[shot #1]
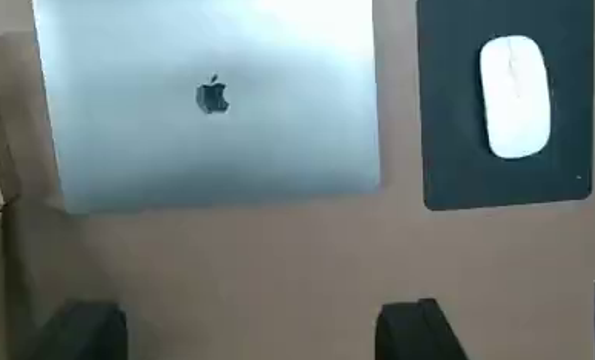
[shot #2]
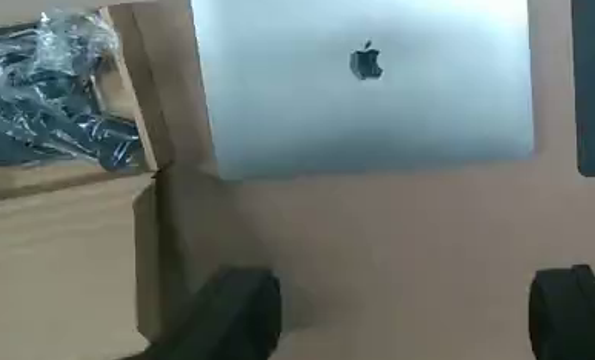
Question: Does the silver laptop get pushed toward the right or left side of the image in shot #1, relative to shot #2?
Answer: left

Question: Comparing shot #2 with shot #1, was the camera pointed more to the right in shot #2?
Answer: no

